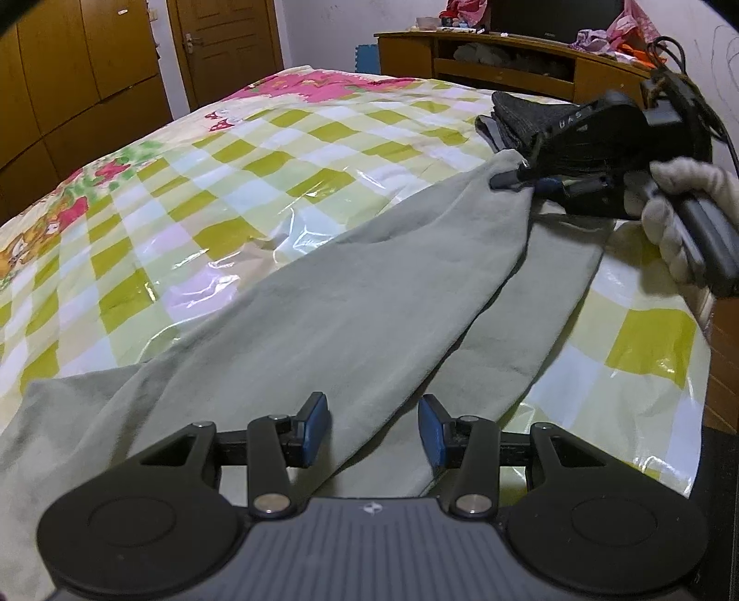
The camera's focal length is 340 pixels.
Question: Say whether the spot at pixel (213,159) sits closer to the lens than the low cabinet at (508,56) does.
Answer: Yes.

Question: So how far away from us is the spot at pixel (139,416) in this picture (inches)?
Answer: 5.9 in.

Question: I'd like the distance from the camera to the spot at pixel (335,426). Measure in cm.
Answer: 14.7 cm.

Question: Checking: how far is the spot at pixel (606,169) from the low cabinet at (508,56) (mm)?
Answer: 1215 mm.

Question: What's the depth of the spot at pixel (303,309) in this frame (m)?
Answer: 0.200 m.

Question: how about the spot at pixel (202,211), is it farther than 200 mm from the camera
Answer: Yes.

